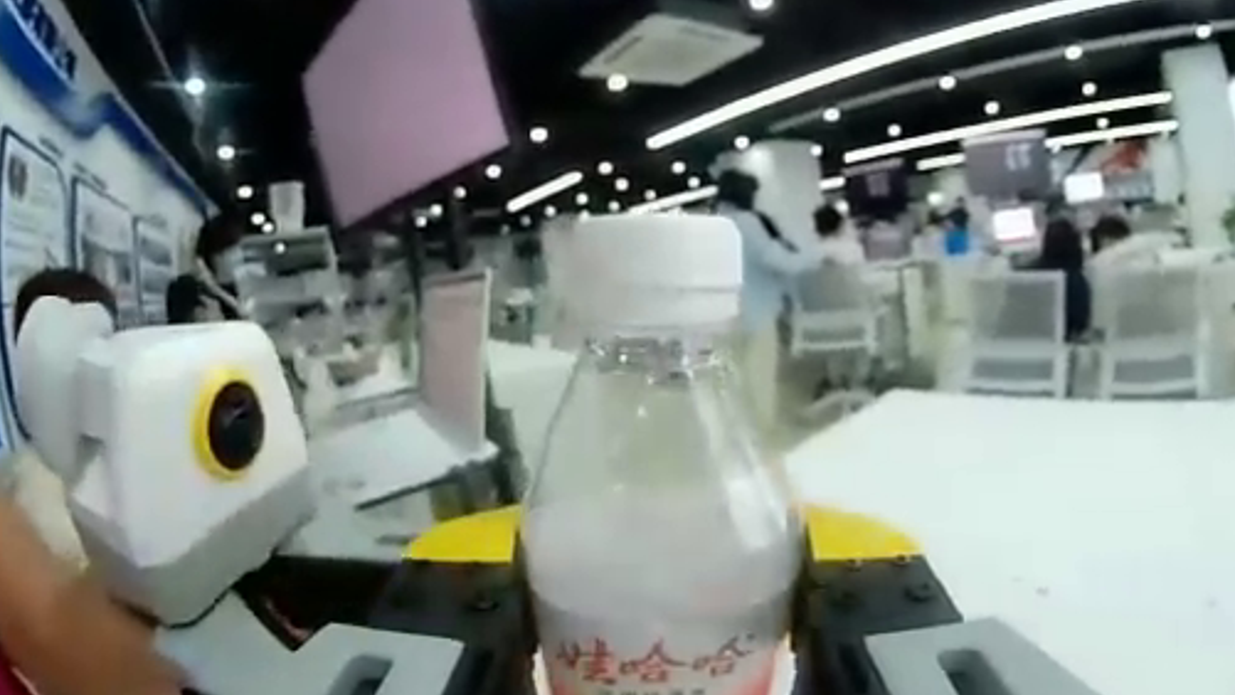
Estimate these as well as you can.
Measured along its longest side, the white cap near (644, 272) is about 0.03 m.
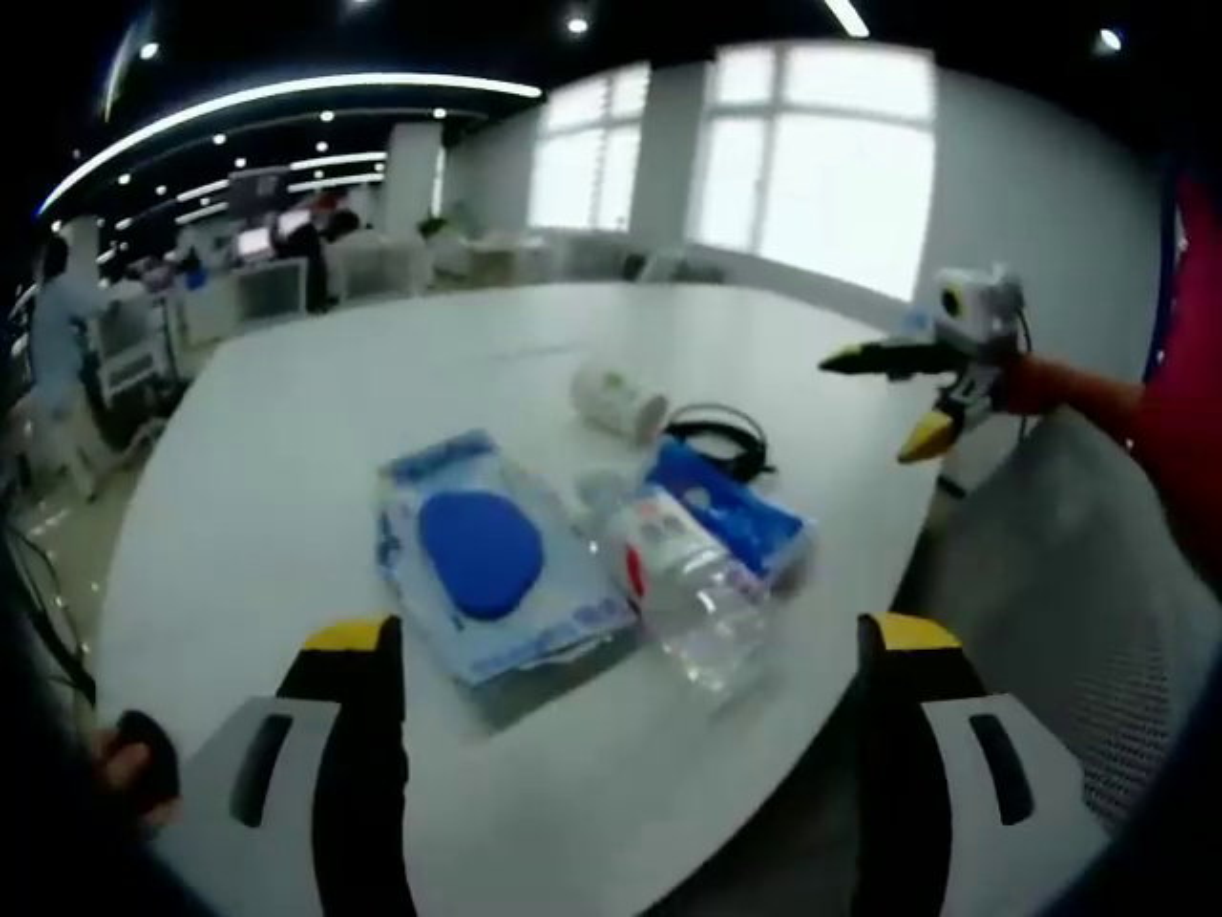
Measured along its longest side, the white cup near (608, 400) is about 0.10 m.
